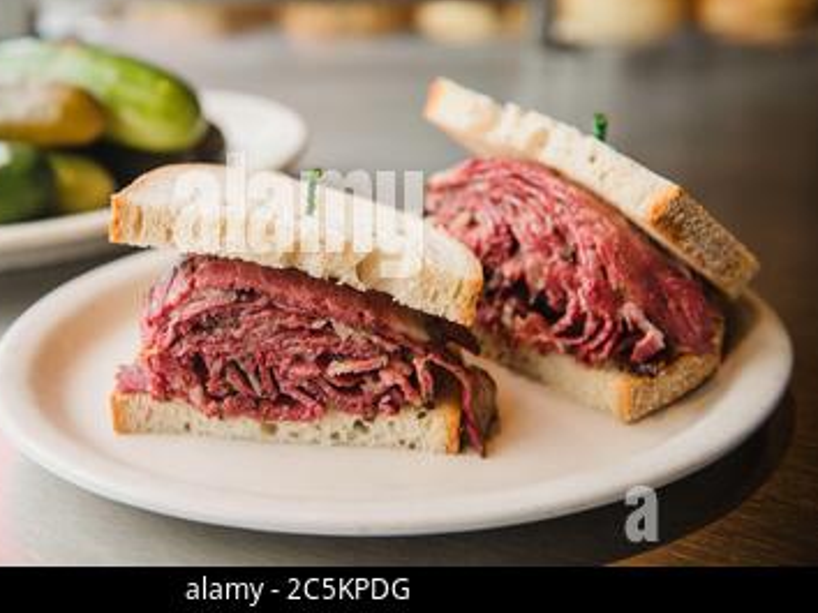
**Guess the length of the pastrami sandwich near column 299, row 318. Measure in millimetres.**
123 millimetres

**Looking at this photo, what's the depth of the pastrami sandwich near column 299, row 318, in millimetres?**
613 millimetres

